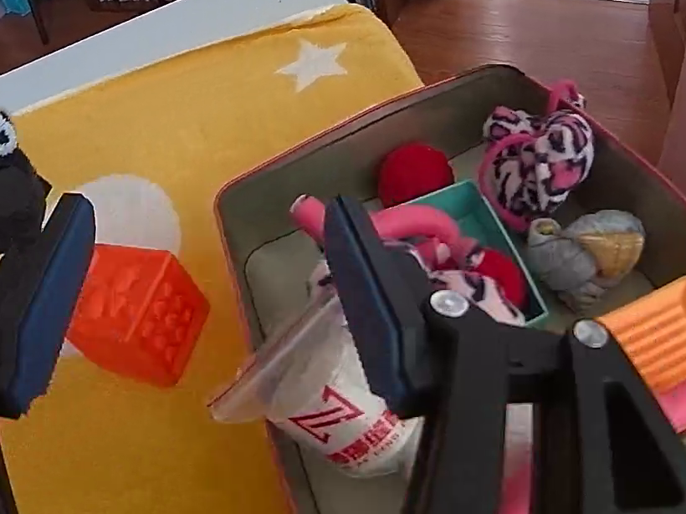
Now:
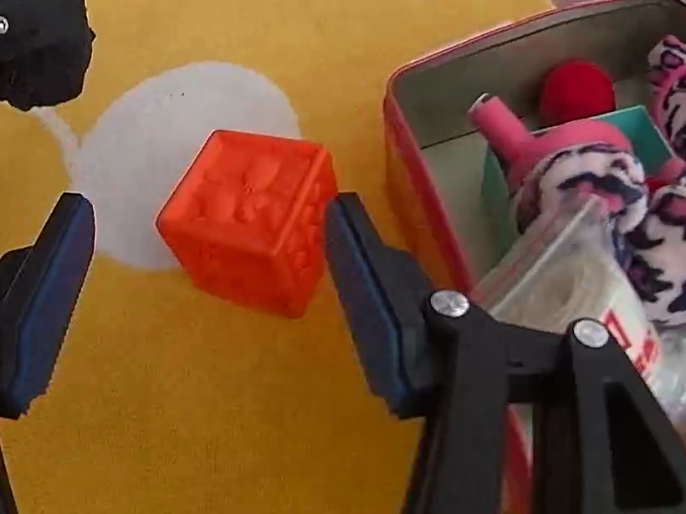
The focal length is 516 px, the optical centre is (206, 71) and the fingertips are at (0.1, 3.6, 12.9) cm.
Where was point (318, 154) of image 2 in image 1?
[164, 260]
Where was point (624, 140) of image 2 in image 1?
[443, 218]
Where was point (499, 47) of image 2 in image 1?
[330, 145]
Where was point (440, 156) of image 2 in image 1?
[283, 249]
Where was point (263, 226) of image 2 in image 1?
[122, 320]
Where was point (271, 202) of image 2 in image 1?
[128, 302]
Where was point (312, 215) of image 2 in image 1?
[166, 307]
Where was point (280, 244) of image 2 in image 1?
[130, 335]
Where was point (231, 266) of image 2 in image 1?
[106, 350]
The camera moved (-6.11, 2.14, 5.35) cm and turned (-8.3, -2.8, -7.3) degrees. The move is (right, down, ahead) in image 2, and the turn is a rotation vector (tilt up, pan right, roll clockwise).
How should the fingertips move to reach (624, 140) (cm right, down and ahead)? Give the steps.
Same point in image 1: (443, 218)
Lens distortion: too large to triangulate
Depth by eye ≈ 15.7 cm
Right of the camera ≈ 17.1 cm
Down from the camera ≈ 2.8 cm
Offset = (right, down, depth) − fingertips = (17.1, 2.8, 15.7) − (0.1, 3.6, 12.9) = (17.0, -0.8, 2.8) cm
Is that point where the fingertips would close? no
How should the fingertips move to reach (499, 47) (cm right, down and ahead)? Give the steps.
Same point in image 1: (330, 145)
Lens distortion: too large to triangulate
Depth by eye ≈ 20.3 cm
Right of the camera ≈ 13.1 cm
Down from the camera ≈ -1.1 cm
Offset = (right, down, depth) − fingertips = (13.1, -1.1, 20.3) − (0.1, 3.6, 12.9) = (13.0, -4.7, 7.4) cm
Is that point where the fingertips would close? no
